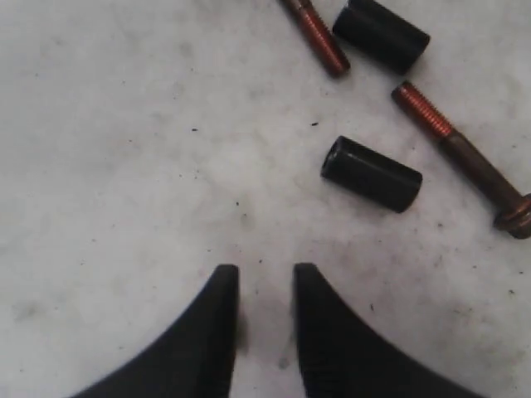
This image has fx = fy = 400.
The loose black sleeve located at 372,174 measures 1.7 centimetres across.
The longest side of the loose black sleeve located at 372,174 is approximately 3.6 centimetres.
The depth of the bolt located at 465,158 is 15.8 centimetres.
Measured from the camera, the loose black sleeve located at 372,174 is 14.9 centimetres away.
